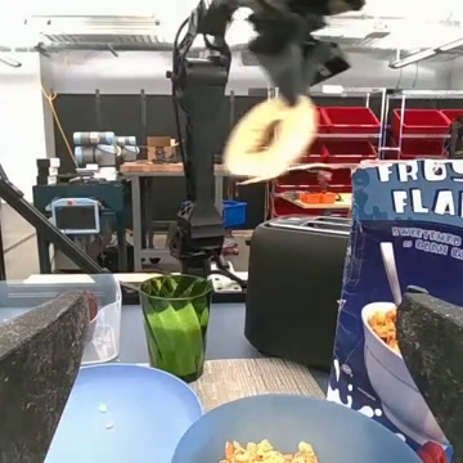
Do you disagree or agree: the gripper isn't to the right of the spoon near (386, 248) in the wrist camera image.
agree
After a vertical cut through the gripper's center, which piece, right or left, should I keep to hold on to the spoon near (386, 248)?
right
